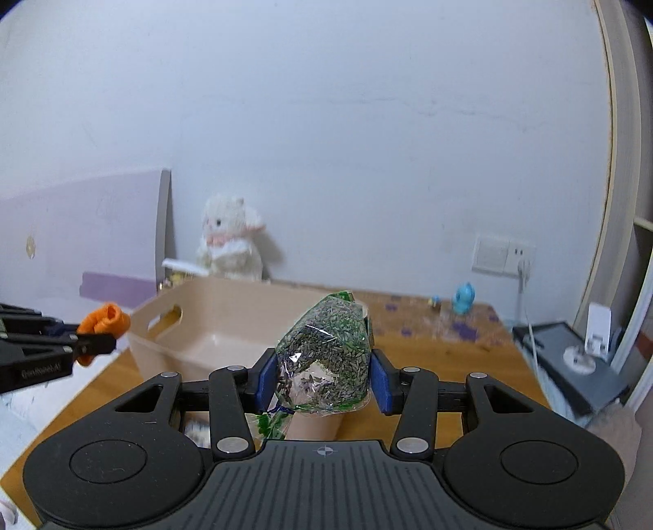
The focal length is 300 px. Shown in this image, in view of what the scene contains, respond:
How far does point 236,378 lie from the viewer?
0.311 ft

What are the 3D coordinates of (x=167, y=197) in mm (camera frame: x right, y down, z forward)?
(-438, -245, 735)

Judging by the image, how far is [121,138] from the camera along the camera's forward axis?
0.681 m

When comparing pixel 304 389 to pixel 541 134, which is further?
pixel 541 134

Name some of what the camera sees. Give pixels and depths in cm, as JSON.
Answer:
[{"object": "bag", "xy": [326, 350], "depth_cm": 12.7}]

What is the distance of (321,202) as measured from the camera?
2.271 feet

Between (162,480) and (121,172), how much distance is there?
0.955 m

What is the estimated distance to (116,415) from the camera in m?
0.058

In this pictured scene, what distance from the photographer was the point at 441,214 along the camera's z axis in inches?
25.90

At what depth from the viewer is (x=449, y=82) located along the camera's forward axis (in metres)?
0.532

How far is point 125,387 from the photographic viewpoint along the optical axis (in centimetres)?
37.8

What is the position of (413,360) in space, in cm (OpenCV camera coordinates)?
(14.9, 12.7, 50.2)

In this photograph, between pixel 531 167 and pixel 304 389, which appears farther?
pixel 531 167

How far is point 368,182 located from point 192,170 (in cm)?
44.9

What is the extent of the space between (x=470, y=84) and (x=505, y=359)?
0.600 meters

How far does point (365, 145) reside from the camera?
625mm

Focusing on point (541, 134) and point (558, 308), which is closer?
point (541, 134)

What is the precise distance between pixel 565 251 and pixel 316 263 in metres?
0.677
